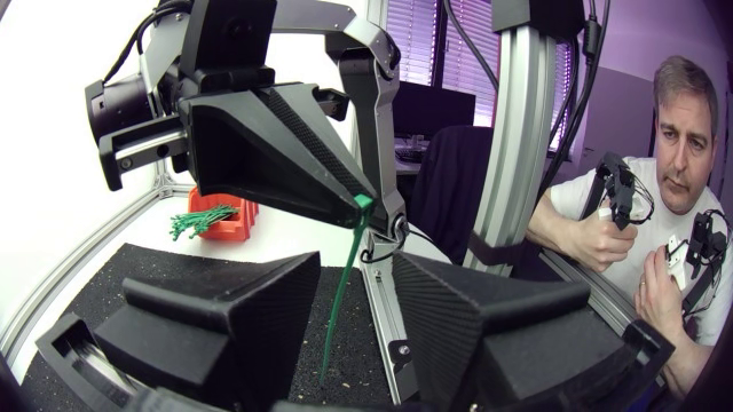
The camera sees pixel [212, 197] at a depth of 647 mm.
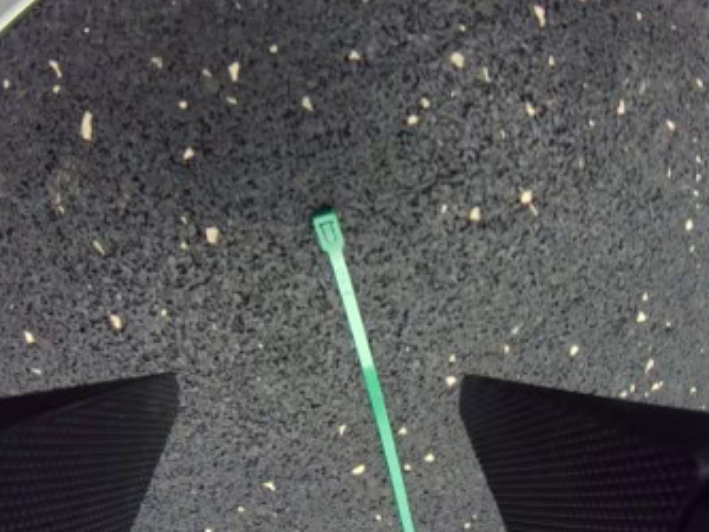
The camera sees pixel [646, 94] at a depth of 167 mm.
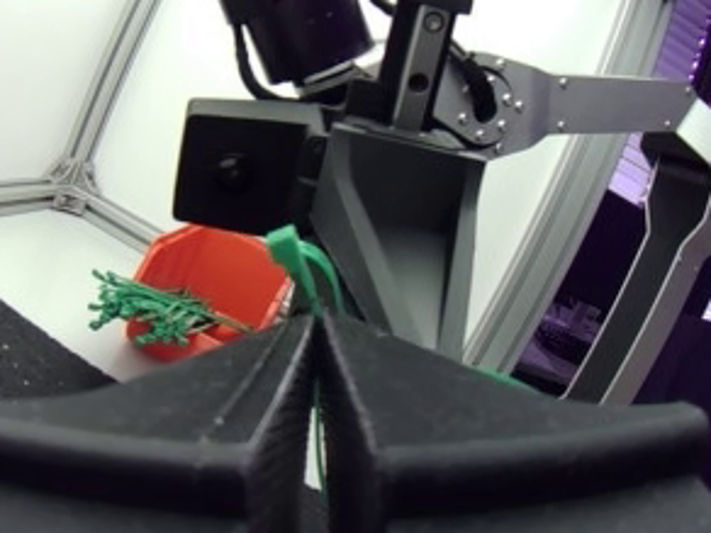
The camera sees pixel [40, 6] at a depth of 574 mm.
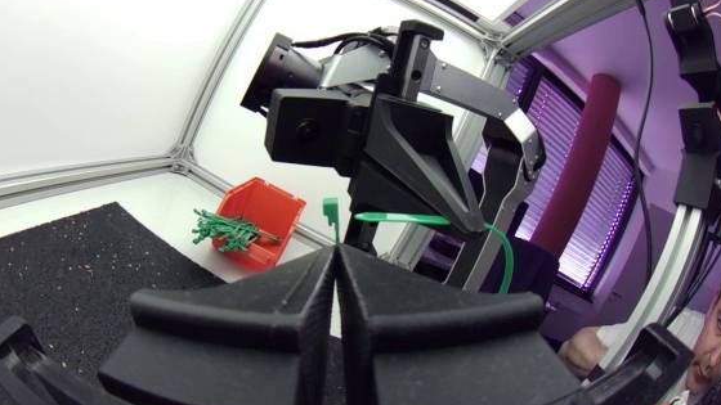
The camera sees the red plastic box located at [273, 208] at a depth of 679 mm.
